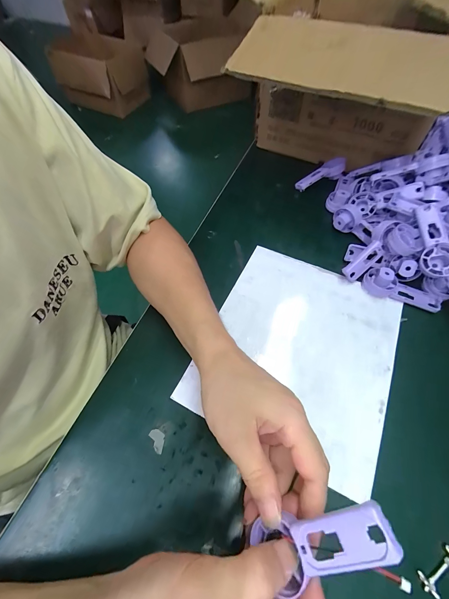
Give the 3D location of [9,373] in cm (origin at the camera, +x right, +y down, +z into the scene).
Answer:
(-19.4, 6.7, 22.9)

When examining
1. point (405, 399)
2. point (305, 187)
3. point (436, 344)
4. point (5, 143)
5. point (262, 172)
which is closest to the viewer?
point (5, 143)

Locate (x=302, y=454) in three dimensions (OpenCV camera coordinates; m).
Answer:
(0.053, 0.105, 0.172)

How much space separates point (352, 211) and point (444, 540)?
370mm

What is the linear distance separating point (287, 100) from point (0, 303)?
1.619ft

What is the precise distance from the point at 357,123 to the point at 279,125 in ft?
0.45

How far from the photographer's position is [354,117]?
1.320ft

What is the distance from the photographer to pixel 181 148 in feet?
7.73

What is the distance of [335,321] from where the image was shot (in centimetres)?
32.4

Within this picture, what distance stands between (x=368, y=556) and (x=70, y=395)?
31.8 centimetres

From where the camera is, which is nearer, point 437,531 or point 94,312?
point 437,531

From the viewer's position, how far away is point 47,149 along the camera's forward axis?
0.20 m

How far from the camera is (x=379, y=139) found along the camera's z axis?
0.42 metres

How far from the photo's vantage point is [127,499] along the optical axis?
23.5cm

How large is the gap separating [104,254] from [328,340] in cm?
28.6

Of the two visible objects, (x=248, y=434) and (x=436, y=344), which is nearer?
(x=248, y=434)

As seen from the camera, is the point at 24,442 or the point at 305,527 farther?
the point at 24,442

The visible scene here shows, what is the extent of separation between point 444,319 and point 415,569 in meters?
0.26

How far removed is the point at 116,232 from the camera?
285mm

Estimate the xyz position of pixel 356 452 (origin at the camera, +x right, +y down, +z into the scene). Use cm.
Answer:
(12.8, 14.8, 24.6)

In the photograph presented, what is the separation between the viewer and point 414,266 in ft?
1.07

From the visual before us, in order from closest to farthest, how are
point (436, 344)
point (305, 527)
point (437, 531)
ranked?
point (305, 527) → point (437, 531) → point (436, 344)

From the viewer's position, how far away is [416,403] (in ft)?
0.89
